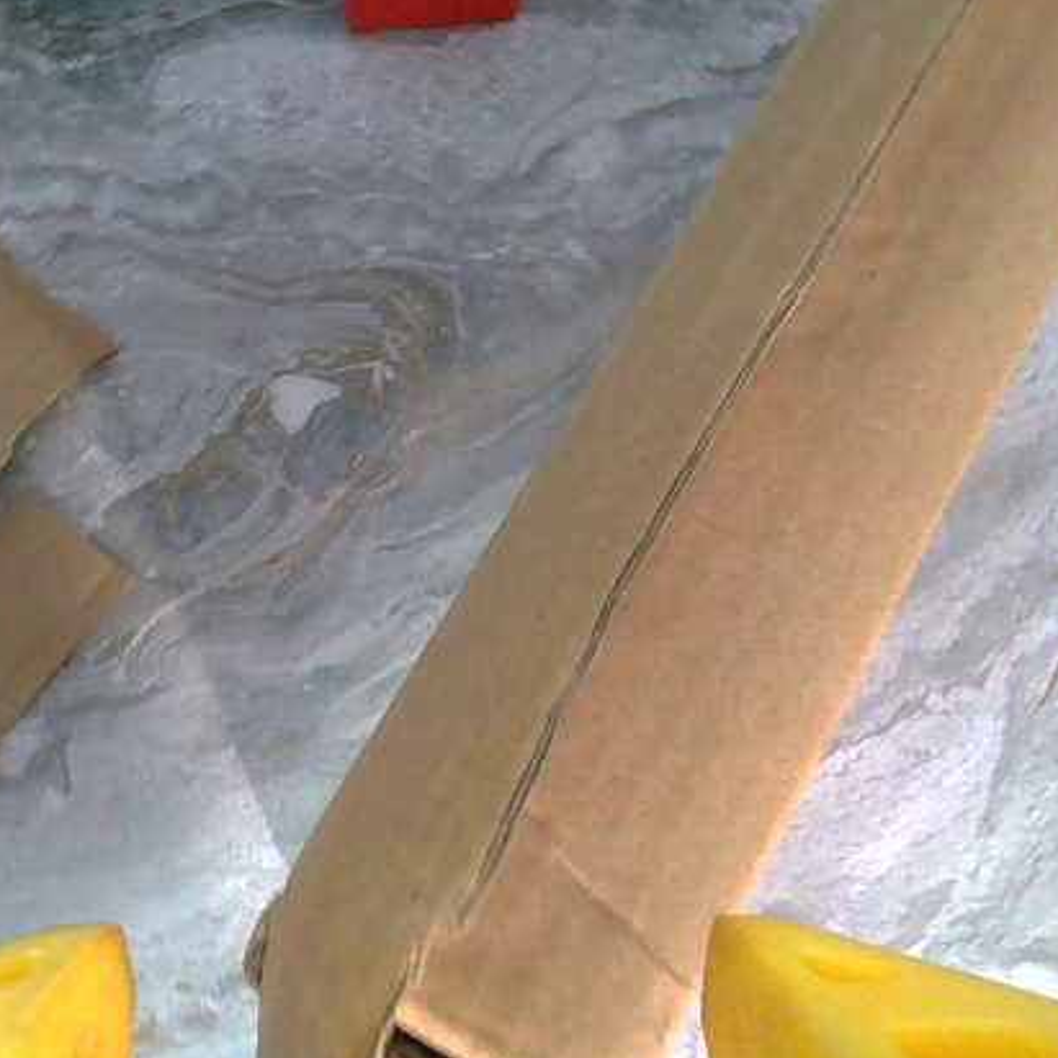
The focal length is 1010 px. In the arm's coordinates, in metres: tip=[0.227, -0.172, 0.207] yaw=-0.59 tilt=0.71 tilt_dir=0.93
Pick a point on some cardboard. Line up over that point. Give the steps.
Cardboard: at (577, 781)
Spot straight below the gripper: (406, 959)
Error right in the image ~ 0.021 m
Error up in the image ~ 0.020 m
Image right, in the arm's axes = (cos(yaw), sin(yaw)) = (cos(-0.59), sin(-0.59)) = (0.831, -0.556)
Image up, in the arm's axes = (-sin(yaw), cos(yaw)) = (0.556, 0.831)
Move = error right * image right + error up * image up = 0.021 * (0.831, -0.556) + 0.020 * (0.556, 0.831) = (0.029, 0.005) m
Target = tip + move = (0.227, -0.172) + (0.029, 0.005) = (0.256, -0.167) m
Length of the move = sqrt(0.029**2 + 0.005**2) = 0.029 m
Lined up before the move (within 0.02 m)? 0.029 >= 0.02, so no
